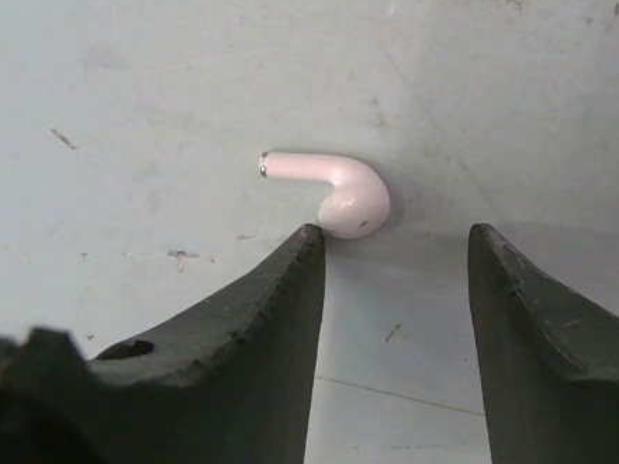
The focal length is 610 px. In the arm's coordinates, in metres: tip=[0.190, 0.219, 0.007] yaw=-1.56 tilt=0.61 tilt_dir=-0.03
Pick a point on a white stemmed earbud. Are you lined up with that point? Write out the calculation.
White stemmed earbud: pixel (355, 208)
Going straight down, the gripper lands at: (393, 232)
Offset right in the picture ≈ -0.009 m
Offset up in the picture ≈ 0.007 m
Picture right, in the arm's axes = (cos(yaw), sin(yaw)) = (cos(-1.56), sin(-1.56)) = (0.011, -1.000)
Picture up, in the arm's axes = (-sin(yaw), cos(yaw)) = (1.000, 0.011)
Move = offset right · picture right + offset up · picture up = -0.009 · (0.011, -1.000) + 0.007 · (1.000, 0.011) = (0.007, 0.009) m
Target = tip + move = (0.190, 0.219) + (0.007, 0.009) = (0.197, 0.228) m
Length of the move = √(0.007² + 0.009²) = 0.011 m
Lined up (within 0.02 m)? 0.011 < 0.02, so yes
